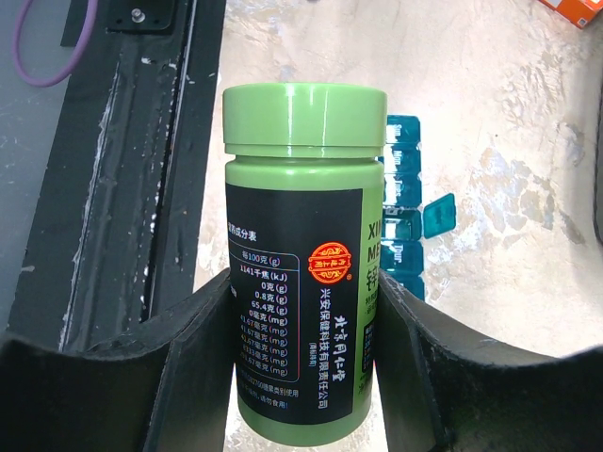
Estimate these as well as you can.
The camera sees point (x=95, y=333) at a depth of 0.305m.
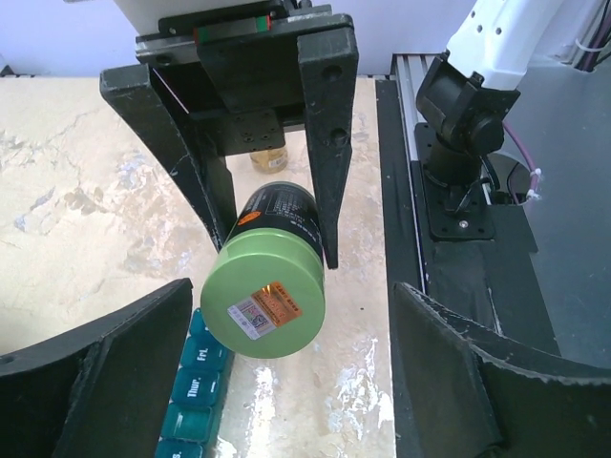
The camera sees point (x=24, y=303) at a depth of 0.394m.
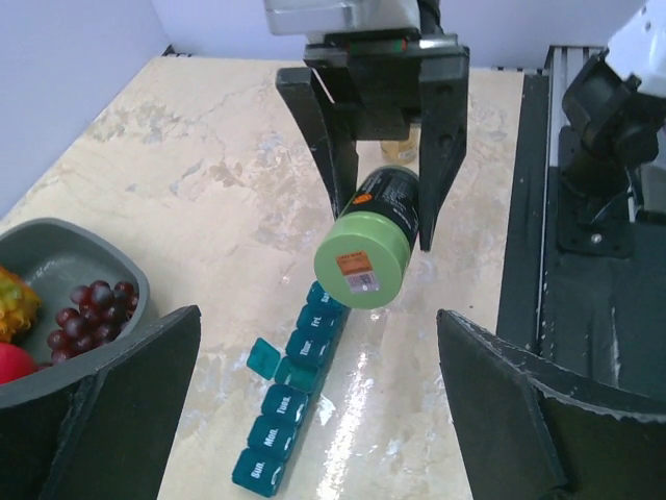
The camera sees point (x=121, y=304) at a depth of 0.423m.
